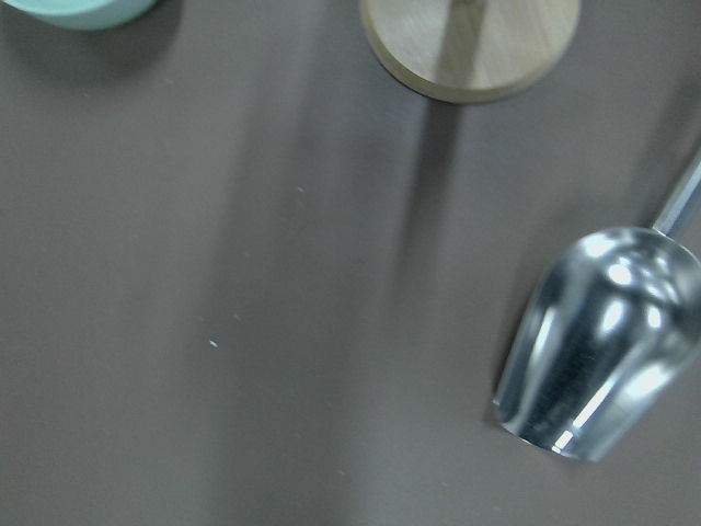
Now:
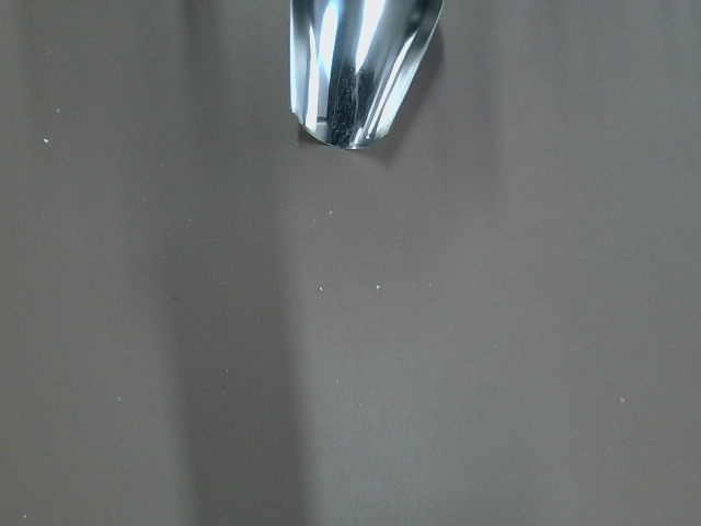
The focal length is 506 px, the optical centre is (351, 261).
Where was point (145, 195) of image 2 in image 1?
[305, 435]
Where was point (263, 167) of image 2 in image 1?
[441, 440]
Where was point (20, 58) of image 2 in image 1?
[216, 253]
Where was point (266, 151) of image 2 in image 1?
[448, 425]
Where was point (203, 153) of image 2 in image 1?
[380, 408]
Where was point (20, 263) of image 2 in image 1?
[147, 469]
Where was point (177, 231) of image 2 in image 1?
[329, 484]
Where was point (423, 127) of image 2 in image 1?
[623, 447]
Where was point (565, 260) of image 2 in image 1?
out of view
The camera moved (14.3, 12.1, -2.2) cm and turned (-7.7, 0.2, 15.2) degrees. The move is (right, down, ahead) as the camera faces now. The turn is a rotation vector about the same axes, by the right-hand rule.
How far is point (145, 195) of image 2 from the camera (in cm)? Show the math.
Same point in image 1: (305, 435)
Lens distortion: small
Without the rotation = (305, 435) rotated by (7.7, -0.2, -15.2) degrees = (342, 369)
Disparity in x = 342 − 145 = 197 px
Pixels from centre = 342 − 351 = -9 px
Depth = (focal length × move right − pixels from centre × move ahead) / disparity = (506 × 14.3 − (-9) × (-2.2)) / 197 = (7235.8 − 19.8) / 197 = 7216 / 197 = 36.6 cm
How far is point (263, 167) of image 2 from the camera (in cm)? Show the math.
Same point in image 1: (441, 440)
Lens distortion: small
Without the rotation = (441, 440) rotated by (7.7, -0.2, -15.2) degrees = (470, 339)
Disparity in x = 470 − 263 = 207 px
Pixels from centre = 470 − 351 = 119 px
Depth = (focal length × move right − pixels from centre × move ahead) / disparity = (506 × 14.3 − 119 × (-2.2)) / 207 = (7235.8 − (-261.8)) / 207 = 7497.6 / 207 = 36.2 cm
